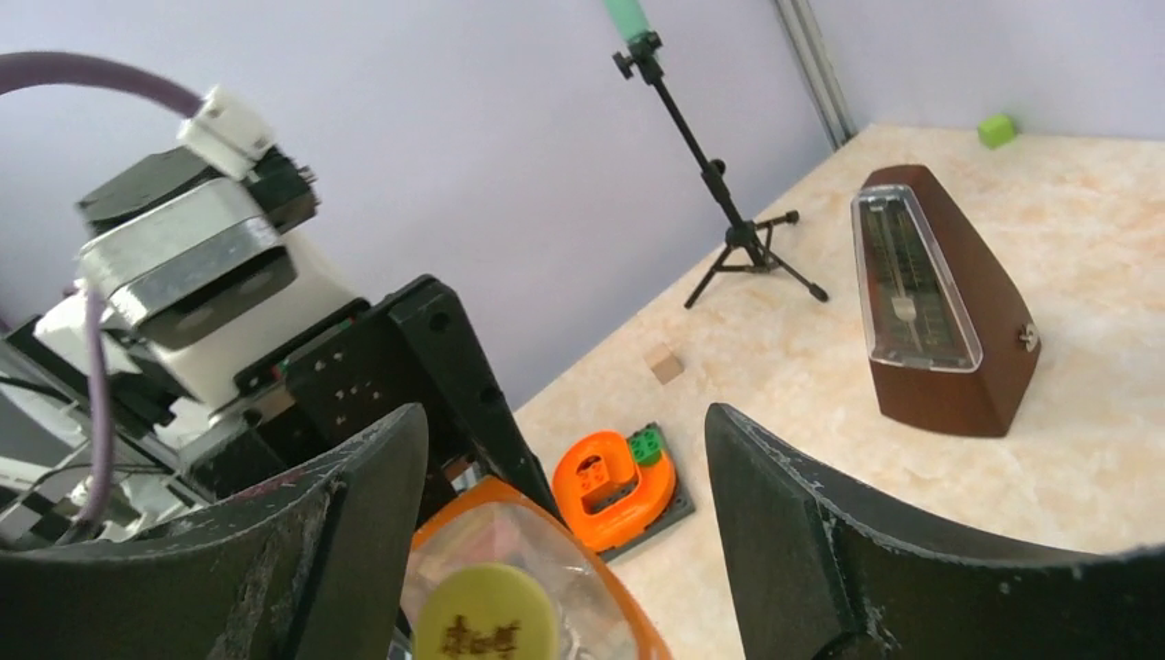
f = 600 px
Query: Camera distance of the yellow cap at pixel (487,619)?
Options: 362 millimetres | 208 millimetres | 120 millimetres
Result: 120 millimetres
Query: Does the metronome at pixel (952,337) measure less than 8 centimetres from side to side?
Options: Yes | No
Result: No
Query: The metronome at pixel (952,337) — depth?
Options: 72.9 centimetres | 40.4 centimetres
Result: 40.4 centimetres
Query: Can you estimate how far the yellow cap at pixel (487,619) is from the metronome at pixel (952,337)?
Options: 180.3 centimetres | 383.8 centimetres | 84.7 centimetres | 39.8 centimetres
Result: 39.8 centimetres
